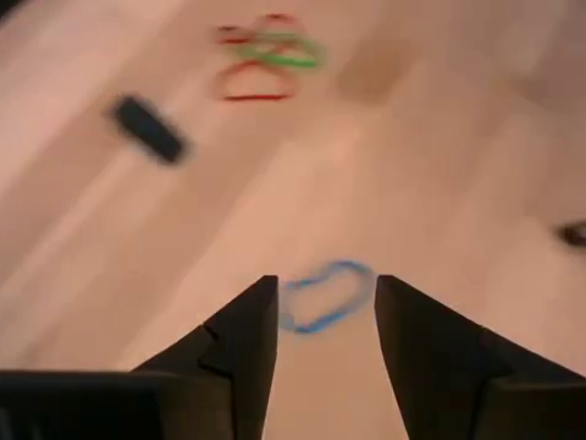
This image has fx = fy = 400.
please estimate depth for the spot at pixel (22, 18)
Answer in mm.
305 mm

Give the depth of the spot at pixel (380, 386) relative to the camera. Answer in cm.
26.6 cm

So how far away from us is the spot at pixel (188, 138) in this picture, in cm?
29.7 cm

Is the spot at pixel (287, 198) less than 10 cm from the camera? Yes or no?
No

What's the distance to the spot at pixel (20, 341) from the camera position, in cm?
24.2 cm

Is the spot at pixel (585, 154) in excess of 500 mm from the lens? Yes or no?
No

